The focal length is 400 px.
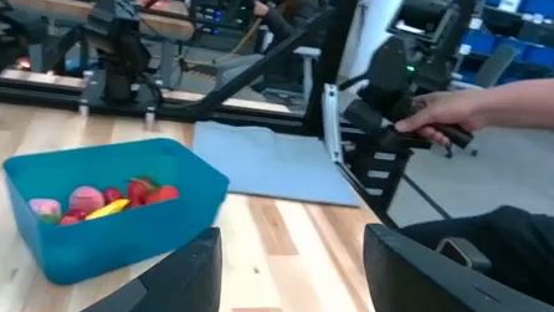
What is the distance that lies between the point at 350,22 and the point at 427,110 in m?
0.268

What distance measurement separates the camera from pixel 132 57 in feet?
2.123

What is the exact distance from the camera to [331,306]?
0.375 metres

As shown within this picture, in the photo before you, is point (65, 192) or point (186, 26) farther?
point (186, 26)

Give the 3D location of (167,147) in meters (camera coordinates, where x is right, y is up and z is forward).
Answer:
(-0.130, 0.010, 0.468)

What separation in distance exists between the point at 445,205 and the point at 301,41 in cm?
234.9

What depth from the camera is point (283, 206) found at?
52.6cm

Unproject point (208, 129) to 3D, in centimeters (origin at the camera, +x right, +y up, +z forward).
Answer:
(-12.1, 4.5, 70.0)

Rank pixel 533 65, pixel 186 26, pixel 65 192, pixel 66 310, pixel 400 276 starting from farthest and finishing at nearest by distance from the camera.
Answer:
pixel 533 65, pixel 186 26, pixel 65 192, pixel 66 310, pixel 400 276

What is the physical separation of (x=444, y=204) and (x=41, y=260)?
109.85 inches

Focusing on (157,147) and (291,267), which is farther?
(157,147)

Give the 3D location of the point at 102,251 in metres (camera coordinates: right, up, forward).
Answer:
(-0.147, -0.080, 0.326)

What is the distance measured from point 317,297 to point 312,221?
13.8 cm

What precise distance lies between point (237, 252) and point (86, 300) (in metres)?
0.154

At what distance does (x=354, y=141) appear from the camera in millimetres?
838

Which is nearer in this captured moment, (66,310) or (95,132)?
(66,310)

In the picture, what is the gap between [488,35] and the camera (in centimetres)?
461.2

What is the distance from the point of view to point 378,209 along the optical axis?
0.582 meters

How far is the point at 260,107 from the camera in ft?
2.781

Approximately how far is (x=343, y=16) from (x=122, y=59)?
1.266 ft

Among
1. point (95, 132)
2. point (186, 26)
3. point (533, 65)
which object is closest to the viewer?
point (95, 132)

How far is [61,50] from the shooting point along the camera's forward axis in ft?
7.228

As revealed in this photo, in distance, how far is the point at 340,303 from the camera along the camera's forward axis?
382 mm
